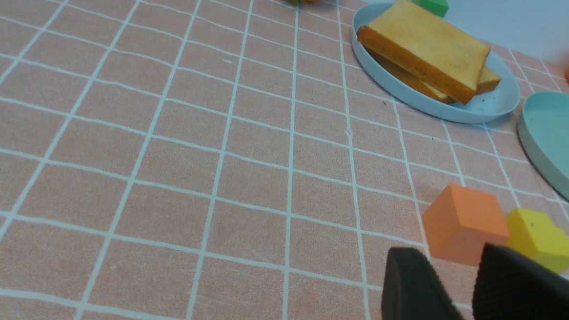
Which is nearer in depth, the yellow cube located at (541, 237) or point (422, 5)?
The yellow cube located at (541, 237).
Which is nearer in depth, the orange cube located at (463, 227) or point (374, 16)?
The orange cube located at (463, 227).
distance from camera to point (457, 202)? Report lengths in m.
Roughly 0.272m from the viewpoint.
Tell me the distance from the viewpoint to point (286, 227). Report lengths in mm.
That's 254mm.
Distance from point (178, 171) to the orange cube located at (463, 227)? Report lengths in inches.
The distance is about 6.6in.
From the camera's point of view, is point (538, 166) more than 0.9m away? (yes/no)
No
